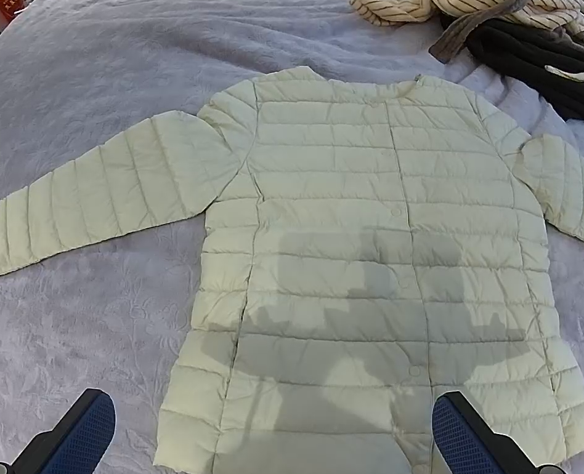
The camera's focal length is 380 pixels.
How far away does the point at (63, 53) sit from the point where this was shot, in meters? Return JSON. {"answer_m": 0.625}
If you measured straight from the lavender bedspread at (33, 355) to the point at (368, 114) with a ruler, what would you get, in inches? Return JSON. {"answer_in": 19.7}
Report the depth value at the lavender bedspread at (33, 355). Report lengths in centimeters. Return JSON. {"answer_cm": 32.4}
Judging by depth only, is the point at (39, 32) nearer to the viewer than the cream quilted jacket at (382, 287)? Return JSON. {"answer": false}
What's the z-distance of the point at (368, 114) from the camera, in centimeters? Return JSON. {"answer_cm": 48.6}
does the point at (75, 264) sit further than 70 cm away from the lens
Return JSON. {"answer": false}
